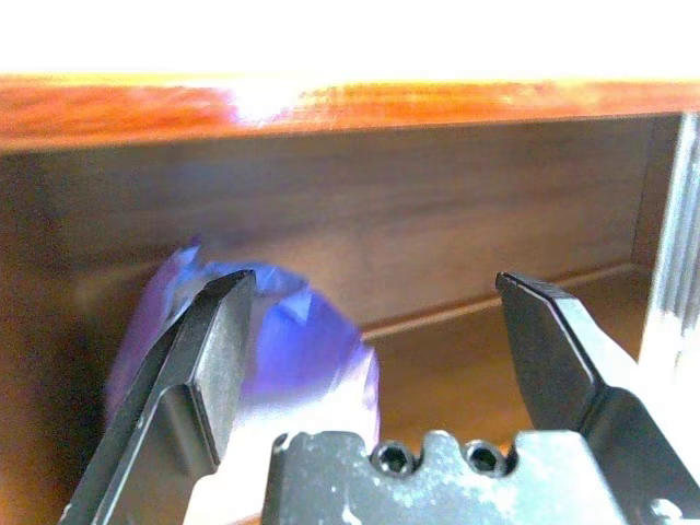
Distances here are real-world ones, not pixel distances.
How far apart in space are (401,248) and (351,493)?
0.305m

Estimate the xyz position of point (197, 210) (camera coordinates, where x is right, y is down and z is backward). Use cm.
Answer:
(-10.0, -3.5, -28.0)

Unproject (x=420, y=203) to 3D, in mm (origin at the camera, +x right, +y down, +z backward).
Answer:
(57, -49, -348)

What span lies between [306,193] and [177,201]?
8.6cm

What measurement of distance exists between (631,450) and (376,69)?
0.098 m

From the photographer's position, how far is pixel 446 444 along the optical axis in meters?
0.064

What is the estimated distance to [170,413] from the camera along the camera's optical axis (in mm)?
68

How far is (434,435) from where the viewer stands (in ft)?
0.217

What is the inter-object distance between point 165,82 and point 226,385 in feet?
0.216

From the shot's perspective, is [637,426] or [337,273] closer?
[637,426]

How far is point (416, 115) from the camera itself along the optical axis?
0.116 m

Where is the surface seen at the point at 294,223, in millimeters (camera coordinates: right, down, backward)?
(-40, -29, -308)

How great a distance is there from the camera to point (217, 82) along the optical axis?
0.314 ft

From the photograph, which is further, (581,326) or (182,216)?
(182,216)

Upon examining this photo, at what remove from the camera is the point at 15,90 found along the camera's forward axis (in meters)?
0.082

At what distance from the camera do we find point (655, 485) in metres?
0.063

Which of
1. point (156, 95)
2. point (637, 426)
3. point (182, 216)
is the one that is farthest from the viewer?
point (182, 216)

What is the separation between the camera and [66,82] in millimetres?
85

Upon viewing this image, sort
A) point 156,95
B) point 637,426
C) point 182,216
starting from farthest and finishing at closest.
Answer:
point 182,216
point 156,95
point 637,426

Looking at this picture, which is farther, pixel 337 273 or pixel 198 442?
pixel 337 273

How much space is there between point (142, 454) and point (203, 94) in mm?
74

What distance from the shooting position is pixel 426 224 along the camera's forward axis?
35.7 centimetres

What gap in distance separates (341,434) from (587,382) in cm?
4.3
